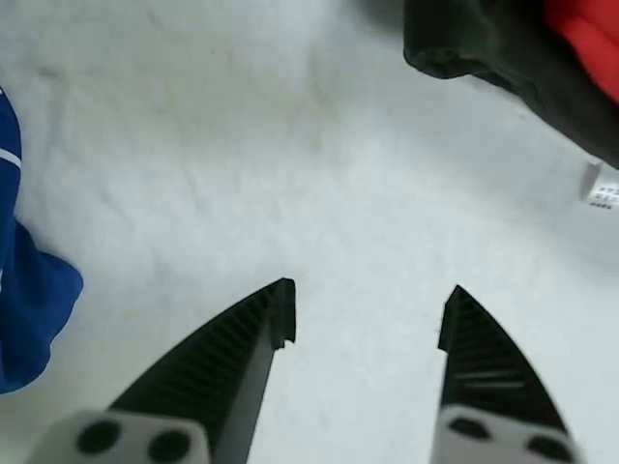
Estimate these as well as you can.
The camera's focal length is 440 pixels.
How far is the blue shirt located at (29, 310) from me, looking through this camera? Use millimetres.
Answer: 175 millimetres.
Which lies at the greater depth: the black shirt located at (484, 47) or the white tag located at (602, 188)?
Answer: The white tag.
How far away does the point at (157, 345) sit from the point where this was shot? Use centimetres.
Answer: 20.1 centimetres.
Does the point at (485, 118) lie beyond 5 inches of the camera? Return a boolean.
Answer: True
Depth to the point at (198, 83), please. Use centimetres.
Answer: 16.6 centimetres.
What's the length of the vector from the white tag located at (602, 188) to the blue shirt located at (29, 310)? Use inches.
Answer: 9.2 inches.
